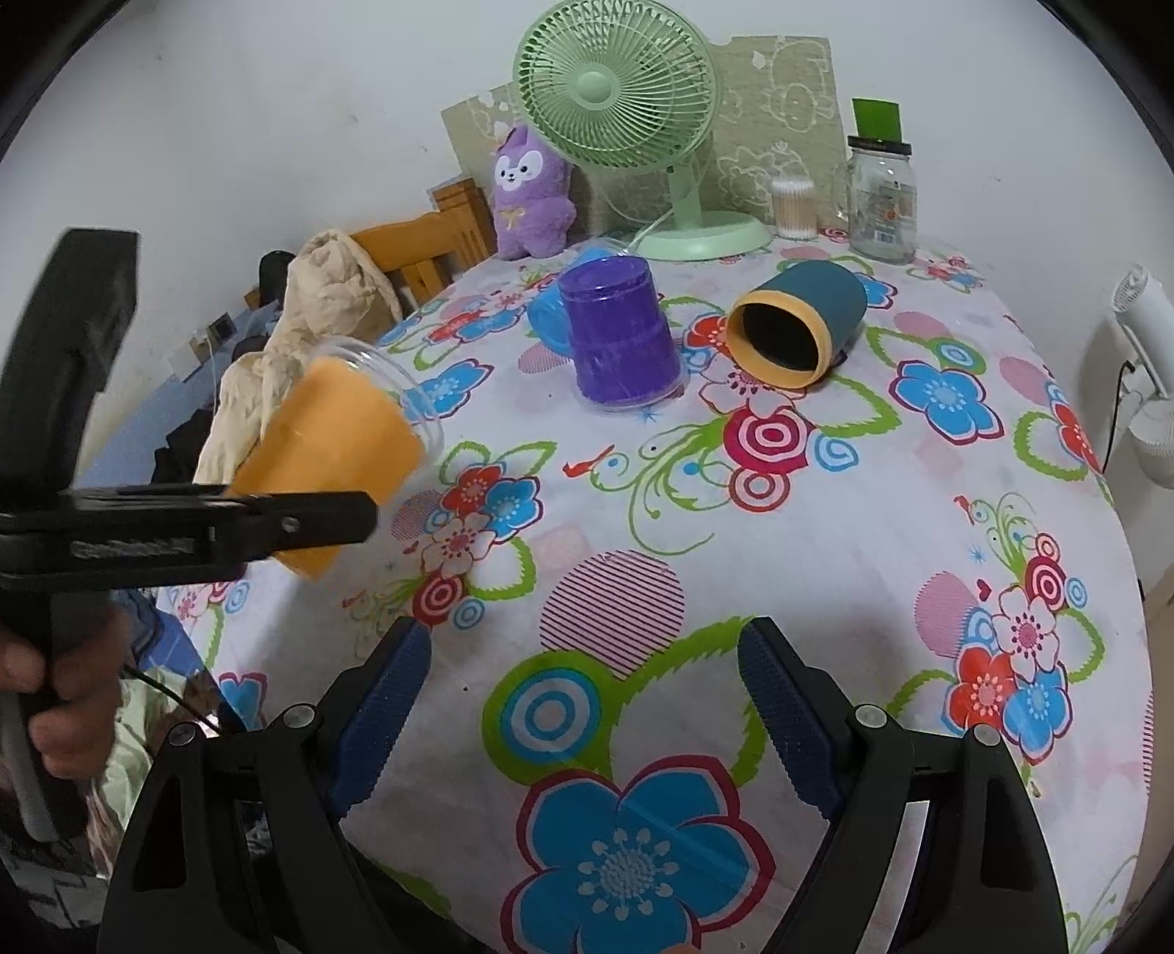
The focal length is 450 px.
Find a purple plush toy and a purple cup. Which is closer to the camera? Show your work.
Purple plush toy: pixel (529, 195), depth ≈ 51.4 cm
Purple cup: pixel (621, 335), depth ≈ 23.4 cm
Depths: 23.4 < 51.4
Closer: purple cup
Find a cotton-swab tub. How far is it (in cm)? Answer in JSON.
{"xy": [793, 210], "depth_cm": 41.3}
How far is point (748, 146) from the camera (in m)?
0.43
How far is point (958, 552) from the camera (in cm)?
14.7
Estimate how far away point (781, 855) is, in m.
0.10
